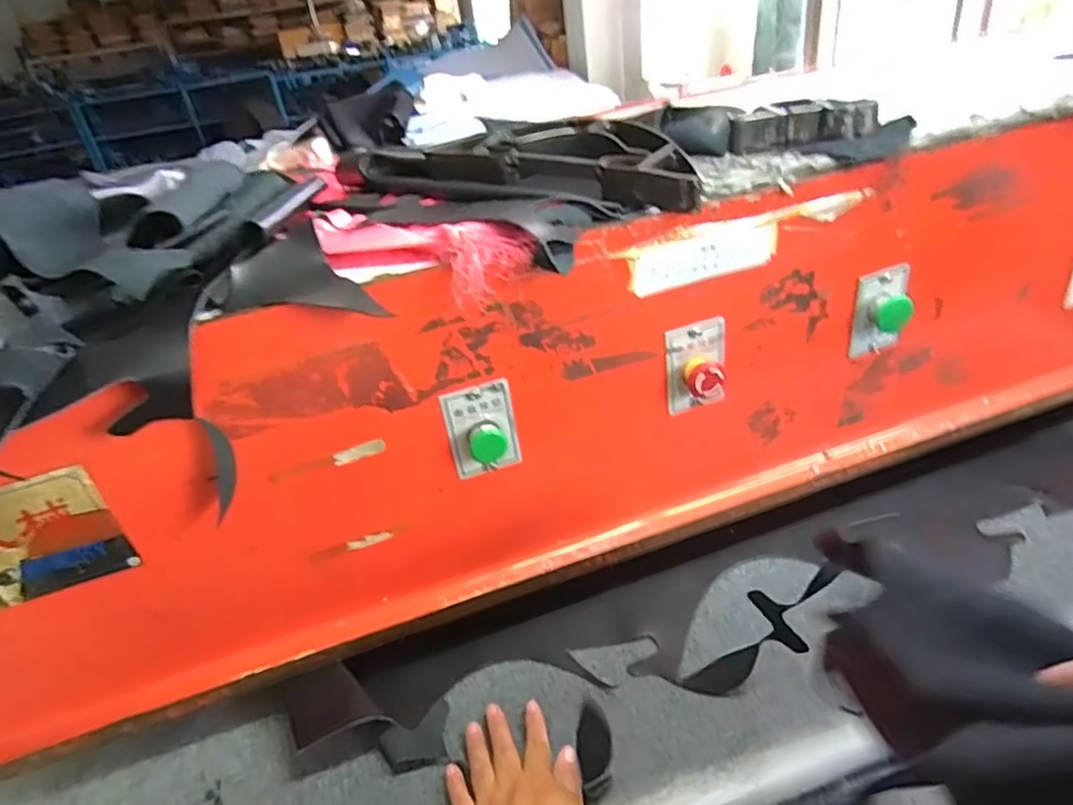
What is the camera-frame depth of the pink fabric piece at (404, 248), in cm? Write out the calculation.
Edges: (318, 241), (532, 267)
Actual span across the view ≈ 17.7 cm
Apparent span = √((532 - 318)² + (267 - 241)²) = 216 px
Focal length ≈ 630 px
Distance from the camera = focal length × actual span / apparent span = 630 × 17.7 / 216 = 51.6 cm
